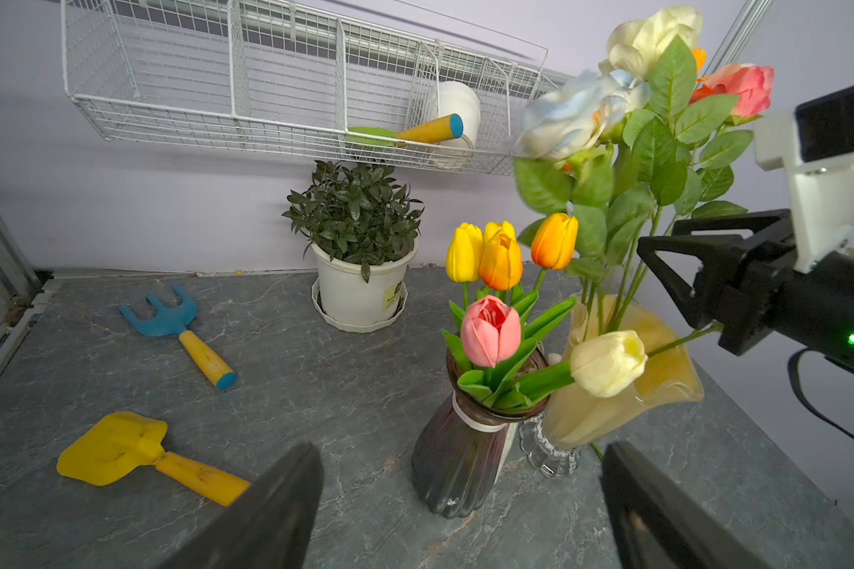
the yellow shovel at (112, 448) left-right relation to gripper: Left.
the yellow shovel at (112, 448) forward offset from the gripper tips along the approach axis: 16.2cm.
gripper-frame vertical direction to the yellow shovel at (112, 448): Down.
